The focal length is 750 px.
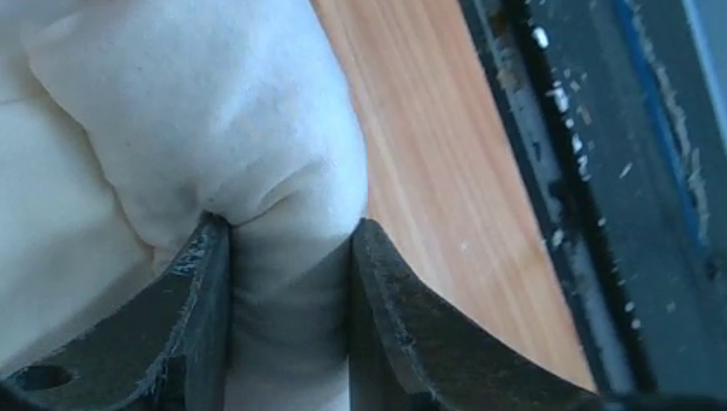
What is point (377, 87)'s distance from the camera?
0.675 feet

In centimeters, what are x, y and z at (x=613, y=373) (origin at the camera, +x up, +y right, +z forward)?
(-6.4, 9.5, 30.1)

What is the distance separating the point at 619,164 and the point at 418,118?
0.119 meters

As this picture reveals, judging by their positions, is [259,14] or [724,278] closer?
[259,14]

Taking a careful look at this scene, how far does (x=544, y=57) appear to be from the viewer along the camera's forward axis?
26.9 centimetres

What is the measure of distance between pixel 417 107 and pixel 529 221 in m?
0.064

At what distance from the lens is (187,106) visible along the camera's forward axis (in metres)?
0.121

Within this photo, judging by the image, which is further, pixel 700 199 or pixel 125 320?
pixel 700 199

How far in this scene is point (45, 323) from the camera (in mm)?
129

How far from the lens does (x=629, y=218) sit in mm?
306

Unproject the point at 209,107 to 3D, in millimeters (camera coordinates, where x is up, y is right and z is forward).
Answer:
(16, -26, 121)

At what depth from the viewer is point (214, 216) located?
0.134m

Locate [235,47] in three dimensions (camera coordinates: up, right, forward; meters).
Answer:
(0.026, -0.021, 0.121)

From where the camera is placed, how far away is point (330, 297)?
138 millimetres

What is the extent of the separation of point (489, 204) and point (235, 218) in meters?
0.124

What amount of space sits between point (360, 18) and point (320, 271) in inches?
3.62

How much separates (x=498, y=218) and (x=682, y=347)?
0.454 ft

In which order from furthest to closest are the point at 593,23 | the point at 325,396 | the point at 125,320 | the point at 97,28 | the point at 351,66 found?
the point at 593,23
the point at 351,66
the point at 325,396
the point at 97,28
the point at 125,320

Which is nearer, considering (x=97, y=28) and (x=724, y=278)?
(x=97, y=28)

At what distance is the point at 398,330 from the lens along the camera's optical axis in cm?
9.3

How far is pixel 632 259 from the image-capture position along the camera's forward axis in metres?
0.306

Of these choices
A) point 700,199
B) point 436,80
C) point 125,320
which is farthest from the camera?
point 700,199
